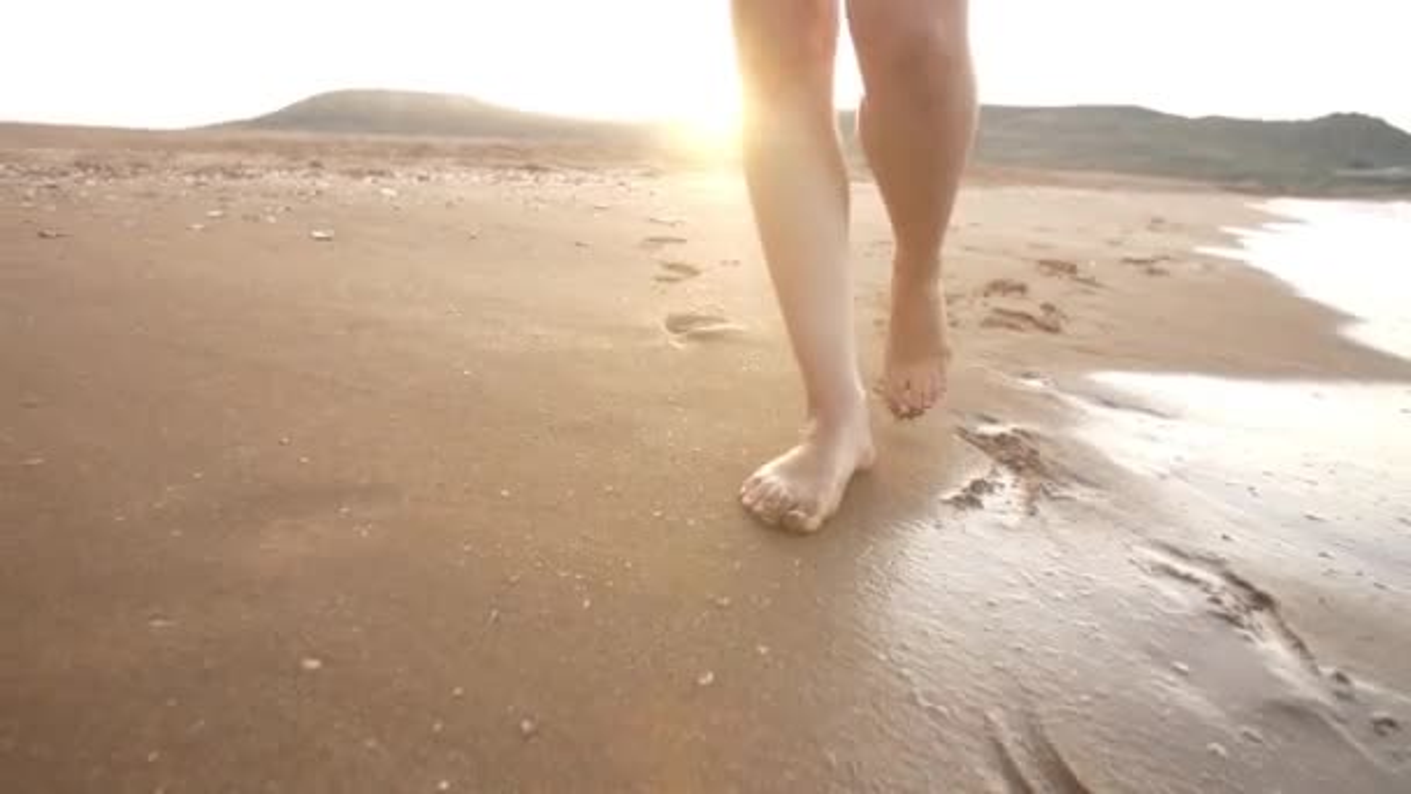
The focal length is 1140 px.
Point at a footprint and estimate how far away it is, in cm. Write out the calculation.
Position in the image: (1026, 319)
Edges: (980, 321), (1066, 319)
Size in the image = √((1066 - 980)² + (321 - 319)²) = 86 px
Real size ≈ 17.0 cm
Distance from the camera = focal length · real size / size in the image = 1140 · 17.0 / 86 = 225.3 cm
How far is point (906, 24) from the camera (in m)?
1.242
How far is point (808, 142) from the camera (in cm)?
134.2
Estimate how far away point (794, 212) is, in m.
1.333
